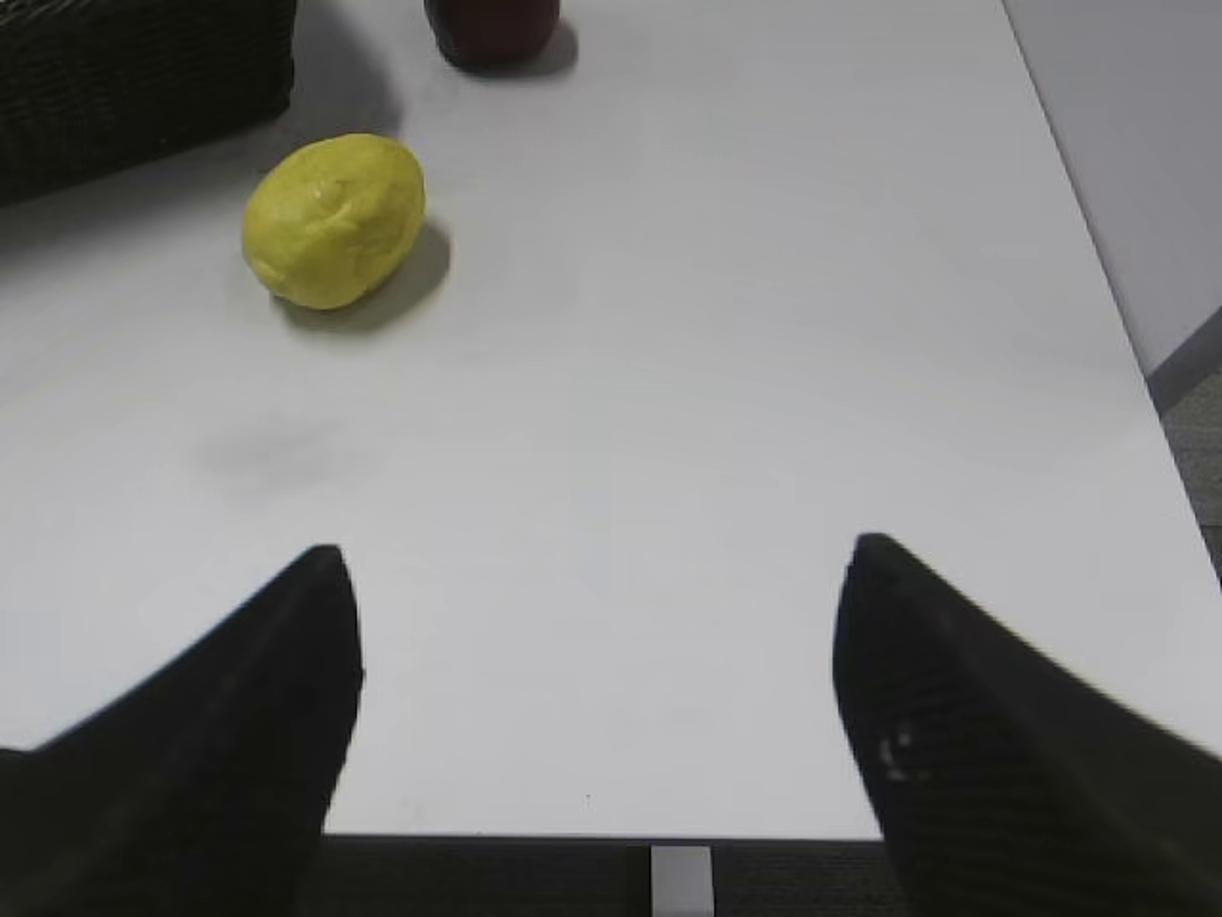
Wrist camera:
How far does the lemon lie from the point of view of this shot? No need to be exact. 40 cm
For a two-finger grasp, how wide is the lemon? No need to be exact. 9 cm
